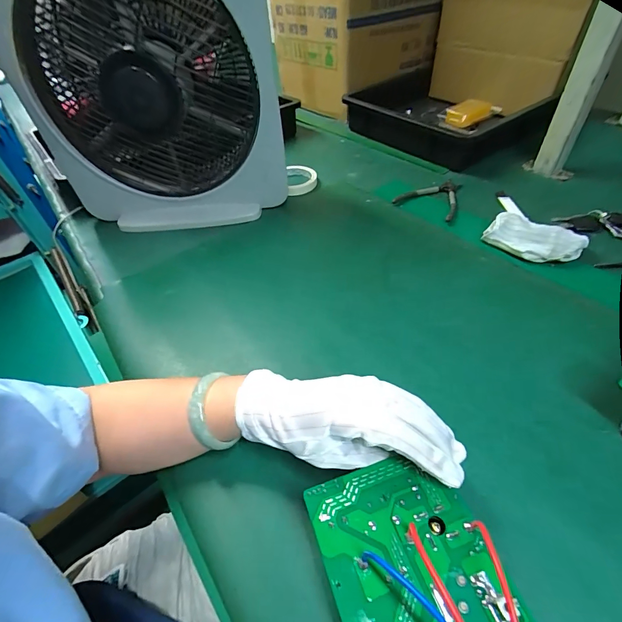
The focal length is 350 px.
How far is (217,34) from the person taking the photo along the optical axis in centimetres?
44.9

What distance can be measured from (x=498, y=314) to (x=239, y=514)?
374mm

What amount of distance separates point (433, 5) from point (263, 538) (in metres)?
1.17

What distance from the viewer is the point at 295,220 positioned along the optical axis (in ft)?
2.05

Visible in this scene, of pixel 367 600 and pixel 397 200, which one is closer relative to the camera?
pixel 367 600

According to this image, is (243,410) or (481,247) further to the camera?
(481,247)

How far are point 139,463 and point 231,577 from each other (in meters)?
0.12

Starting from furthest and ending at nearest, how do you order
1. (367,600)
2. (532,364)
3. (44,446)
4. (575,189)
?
(575,189), (532,364), (44,446), (367,600)

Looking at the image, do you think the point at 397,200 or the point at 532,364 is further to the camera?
the point at 397,200

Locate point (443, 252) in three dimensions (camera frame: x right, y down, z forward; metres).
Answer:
(0.202, -0.089, 0.535)

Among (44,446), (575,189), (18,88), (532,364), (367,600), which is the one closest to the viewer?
(367,600)

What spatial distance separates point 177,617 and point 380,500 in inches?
9.85

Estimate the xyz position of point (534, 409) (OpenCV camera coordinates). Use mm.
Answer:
(226, 99, 354)

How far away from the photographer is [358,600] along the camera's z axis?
223 millimetres

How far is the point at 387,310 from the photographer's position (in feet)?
1.51

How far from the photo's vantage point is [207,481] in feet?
1.07

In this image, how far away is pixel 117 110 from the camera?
48.9 centimetres

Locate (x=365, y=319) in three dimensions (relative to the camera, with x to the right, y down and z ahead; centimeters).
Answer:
(7.2, 1.1, 46.1)

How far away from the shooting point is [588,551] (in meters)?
0.28

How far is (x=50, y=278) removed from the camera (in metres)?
0.73

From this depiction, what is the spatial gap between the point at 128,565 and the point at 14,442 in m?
0.22

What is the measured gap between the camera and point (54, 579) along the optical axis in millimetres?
227

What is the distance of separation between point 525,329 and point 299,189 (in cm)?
45.8
